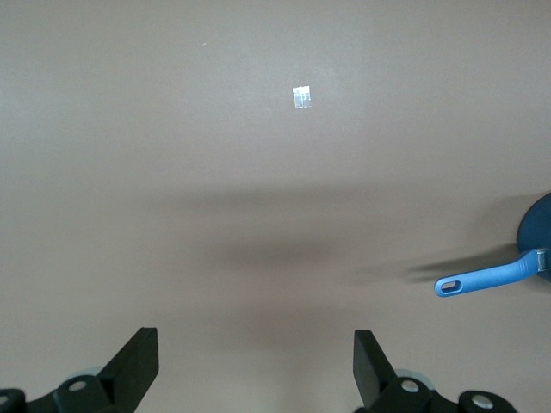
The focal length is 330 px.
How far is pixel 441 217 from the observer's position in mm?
536

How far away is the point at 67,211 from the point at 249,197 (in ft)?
0.978

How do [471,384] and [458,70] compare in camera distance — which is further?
[471,384]

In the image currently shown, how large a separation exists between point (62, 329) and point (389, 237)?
59.7 centimetres

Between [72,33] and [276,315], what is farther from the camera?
[276,315]

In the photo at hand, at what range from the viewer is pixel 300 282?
1.859 ft

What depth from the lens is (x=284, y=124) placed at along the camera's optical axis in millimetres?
501

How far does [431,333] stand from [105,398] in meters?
0.609

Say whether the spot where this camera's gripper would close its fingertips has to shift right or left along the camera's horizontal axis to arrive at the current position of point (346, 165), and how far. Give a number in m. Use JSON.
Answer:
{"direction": "right", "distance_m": 0.116}

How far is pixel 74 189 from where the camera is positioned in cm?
53.0

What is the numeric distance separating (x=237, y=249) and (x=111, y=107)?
0.952 feet

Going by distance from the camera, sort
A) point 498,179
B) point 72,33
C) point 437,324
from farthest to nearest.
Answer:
point 437,324 > point 498,179 > point 72,33

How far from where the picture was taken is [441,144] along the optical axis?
19.95 inches

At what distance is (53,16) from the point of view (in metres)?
0.466

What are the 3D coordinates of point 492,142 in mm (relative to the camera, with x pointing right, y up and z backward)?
(327, 104, -505)

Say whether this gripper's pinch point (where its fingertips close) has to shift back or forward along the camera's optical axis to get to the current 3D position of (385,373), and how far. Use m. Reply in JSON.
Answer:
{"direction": "back", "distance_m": 0.050}

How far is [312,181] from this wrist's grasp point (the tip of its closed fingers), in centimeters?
38.0

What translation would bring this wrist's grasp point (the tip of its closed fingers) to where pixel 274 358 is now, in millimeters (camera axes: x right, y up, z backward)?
(3, -207, -441)

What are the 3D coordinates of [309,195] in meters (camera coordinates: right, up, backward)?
(0.049, 0.023, -0.529)

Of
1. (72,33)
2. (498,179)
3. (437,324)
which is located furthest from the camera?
(437,324)

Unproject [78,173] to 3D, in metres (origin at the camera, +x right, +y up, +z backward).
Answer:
(-0.315, 0.058, -0.523)

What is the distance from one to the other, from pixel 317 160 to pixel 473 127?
239mm

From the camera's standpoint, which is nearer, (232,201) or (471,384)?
(232,201)

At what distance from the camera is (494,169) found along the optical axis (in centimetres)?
51.6

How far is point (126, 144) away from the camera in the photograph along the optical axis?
1.676 feet

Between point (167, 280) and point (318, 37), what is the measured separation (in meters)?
0.452

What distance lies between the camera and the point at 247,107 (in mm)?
495
